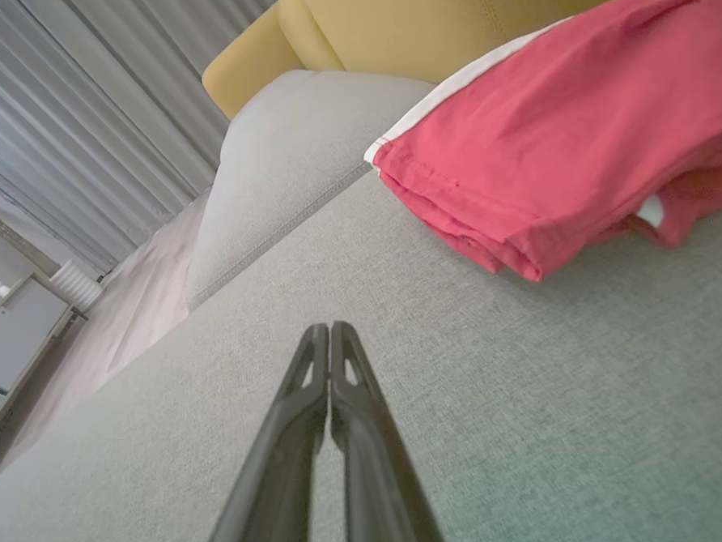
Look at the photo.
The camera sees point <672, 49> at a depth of 17 centimetres.
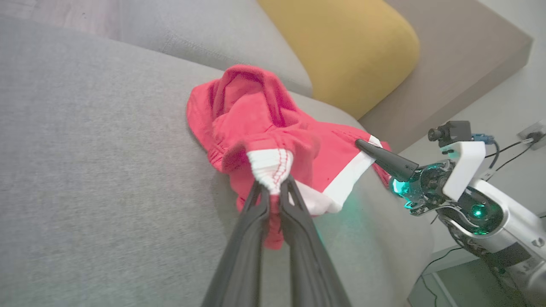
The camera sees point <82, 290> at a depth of 12 centimetres.
